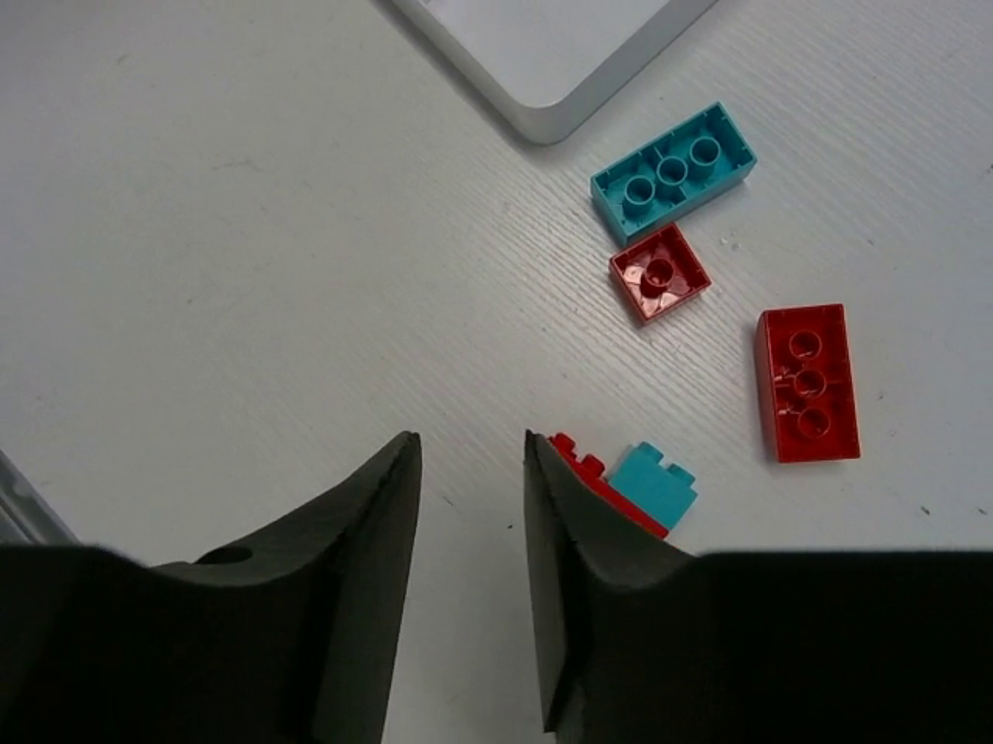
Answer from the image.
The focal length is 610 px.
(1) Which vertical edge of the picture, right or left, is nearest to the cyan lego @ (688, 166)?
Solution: right
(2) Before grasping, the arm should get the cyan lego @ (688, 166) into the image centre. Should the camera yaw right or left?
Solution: right
